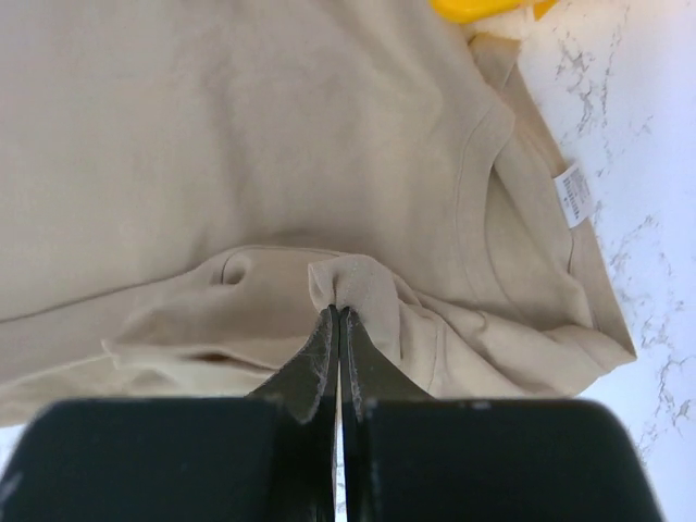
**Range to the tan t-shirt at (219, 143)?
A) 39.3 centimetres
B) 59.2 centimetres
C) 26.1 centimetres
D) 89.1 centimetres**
C

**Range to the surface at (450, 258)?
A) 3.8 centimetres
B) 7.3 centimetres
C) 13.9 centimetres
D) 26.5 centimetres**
D

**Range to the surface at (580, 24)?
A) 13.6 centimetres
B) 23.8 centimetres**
B

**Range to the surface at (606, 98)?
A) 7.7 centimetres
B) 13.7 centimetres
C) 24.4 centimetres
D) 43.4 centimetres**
C

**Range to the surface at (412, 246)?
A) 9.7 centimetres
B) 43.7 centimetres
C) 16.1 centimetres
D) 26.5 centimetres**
D

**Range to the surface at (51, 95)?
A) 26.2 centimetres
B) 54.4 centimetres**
A

